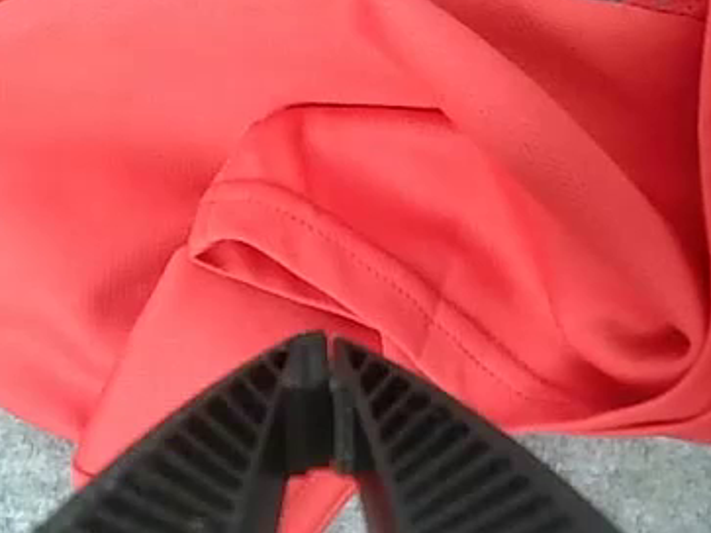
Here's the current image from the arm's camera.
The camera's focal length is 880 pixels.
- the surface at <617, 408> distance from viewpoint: 183 millimeters
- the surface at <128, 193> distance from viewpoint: 219 millimeters
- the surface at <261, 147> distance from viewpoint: 204 millimeters
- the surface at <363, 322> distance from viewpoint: 199 millimeters
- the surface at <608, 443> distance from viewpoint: 248 millimeters
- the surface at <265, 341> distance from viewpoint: 203 millimeters
